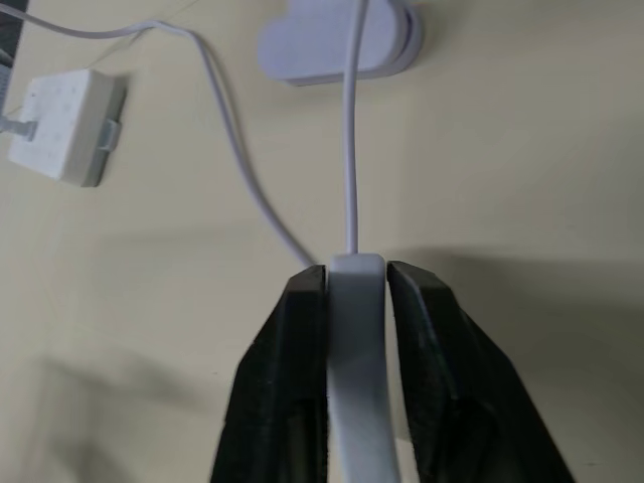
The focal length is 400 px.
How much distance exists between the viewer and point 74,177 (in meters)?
0.271

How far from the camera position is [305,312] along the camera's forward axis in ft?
0.239

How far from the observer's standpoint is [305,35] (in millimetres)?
148

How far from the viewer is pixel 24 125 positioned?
11.86 inches

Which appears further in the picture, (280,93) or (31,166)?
(31,166)

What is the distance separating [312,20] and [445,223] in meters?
0.091

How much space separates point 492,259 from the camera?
0.108 metres

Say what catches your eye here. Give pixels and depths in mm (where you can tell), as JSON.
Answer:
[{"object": "cord", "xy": [350, 151]}, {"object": "switch", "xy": [354, 331], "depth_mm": 87}]

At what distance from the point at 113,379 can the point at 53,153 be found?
0.161 meters

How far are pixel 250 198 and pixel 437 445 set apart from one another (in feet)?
0.440

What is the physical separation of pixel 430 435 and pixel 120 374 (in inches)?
8.12

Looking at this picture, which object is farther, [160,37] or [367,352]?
[160,37]

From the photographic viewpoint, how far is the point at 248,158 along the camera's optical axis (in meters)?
0.185

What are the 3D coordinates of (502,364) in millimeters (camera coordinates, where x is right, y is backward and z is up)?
(30, -65, -20)

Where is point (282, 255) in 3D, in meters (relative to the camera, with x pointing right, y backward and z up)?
(-0.014, -0.159, -0.006)

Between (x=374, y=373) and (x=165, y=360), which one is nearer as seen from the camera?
(x=374, y=373)

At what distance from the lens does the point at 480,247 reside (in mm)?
110

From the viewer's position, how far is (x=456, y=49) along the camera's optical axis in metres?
0.125
